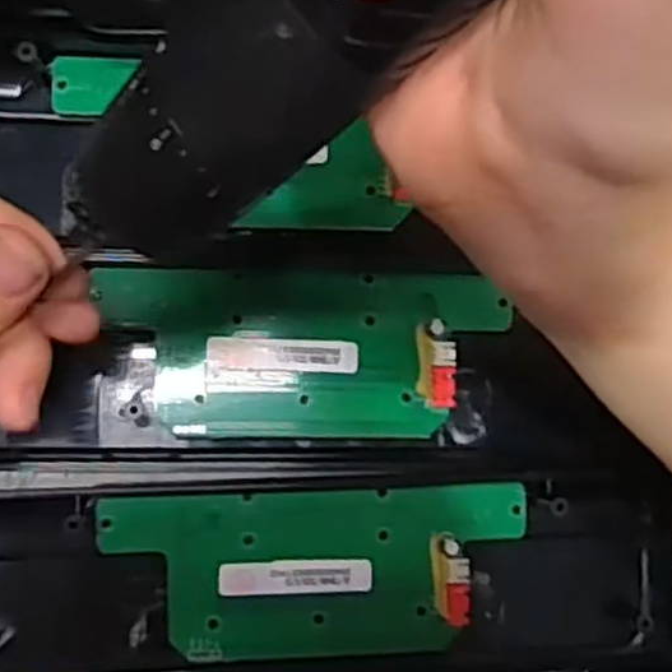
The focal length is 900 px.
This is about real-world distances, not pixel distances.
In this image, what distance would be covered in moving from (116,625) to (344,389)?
0.11m

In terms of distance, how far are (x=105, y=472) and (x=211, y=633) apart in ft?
0.20

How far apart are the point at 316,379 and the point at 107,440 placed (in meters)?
0.07

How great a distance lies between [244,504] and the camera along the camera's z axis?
0.935ft

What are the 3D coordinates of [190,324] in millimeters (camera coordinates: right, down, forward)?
(-47, -4, 289)

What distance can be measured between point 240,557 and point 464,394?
9.4 centimetres

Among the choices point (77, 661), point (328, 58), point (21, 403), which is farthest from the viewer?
point (77, 661)

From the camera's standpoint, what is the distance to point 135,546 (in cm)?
28.0

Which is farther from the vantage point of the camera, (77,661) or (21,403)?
(77,661)

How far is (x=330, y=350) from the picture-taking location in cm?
29.4

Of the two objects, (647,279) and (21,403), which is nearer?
(647,279)

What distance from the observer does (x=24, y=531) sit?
28.3 cm

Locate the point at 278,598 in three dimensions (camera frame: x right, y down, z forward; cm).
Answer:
(-1.8, 8.4, 28.4)

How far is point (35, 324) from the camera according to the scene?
0.23 metres

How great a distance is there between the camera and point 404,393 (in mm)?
297

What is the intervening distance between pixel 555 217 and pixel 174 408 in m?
0.16

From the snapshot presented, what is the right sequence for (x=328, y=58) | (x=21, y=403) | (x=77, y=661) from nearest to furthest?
(x=328, y=58)
(x=21, y=403)
(x=77, y=661)

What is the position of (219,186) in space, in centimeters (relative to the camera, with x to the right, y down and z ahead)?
(-2.1, -2.7, 16.6)

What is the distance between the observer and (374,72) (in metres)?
0.15

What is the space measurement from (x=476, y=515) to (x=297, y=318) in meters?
0.09

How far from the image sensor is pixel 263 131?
0.508 feet

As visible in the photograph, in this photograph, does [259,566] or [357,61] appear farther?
[259,566]

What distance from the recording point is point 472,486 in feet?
0.99
